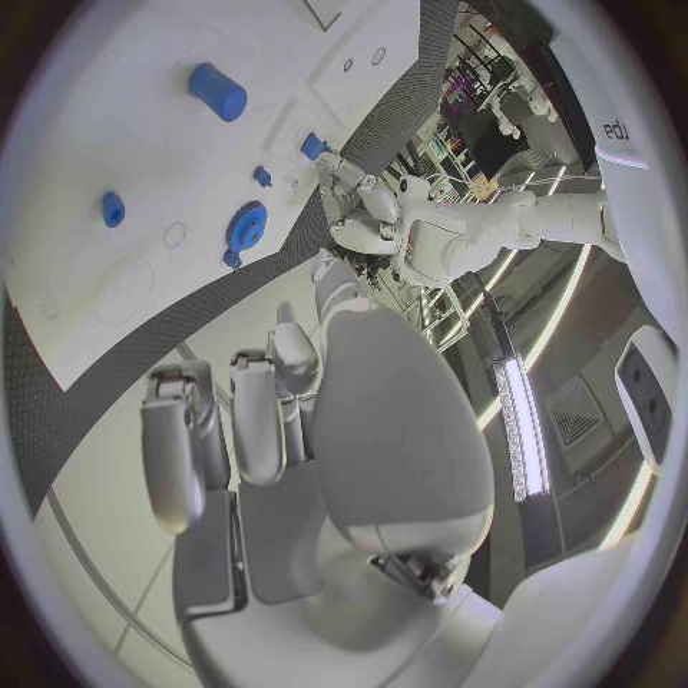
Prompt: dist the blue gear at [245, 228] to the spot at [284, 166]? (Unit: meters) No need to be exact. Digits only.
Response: 0.08

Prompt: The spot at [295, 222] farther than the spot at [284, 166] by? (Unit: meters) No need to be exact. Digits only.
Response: 0.17

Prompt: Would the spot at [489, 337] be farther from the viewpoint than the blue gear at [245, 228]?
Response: Yes.

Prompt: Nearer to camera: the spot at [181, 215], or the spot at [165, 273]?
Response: spot at [181, 215]

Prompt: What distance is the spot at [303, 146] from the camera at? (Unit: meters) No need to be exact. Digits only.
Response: 0.18

